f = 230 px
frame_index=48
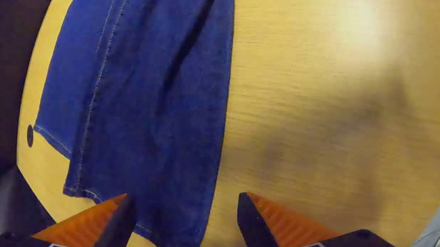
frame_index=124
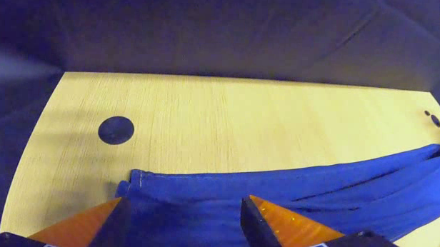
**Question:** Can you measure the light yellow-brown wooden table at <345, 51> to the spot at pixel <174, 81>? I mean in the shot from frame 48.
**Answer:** Roughly 0.136 m

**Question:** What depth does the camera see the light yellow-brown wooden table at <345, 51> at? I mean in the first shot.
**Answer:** Roughly 0.129 m

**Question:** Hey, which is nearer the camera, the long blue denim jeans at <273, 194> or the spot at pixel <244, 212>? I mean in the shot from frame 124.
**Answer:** The spot at pixel <244, 212>

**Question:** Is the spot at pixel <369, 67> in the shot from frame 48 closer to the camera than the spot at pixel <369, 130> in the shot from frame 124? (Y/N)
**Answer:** Y

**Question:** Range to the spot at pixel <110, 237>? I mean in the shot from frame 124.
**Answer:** Roughly 0.098 m

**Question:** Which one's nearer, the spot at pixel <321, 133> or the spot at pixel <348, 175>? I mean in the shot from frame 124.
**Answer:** The spot at pixel <348, 175>

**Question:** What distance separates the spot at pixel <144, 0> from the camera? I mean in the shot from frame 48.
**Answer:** Roughly 0.200 m

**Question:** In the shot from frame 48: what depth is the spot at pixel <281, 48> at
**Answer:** Roughly 0.149 m

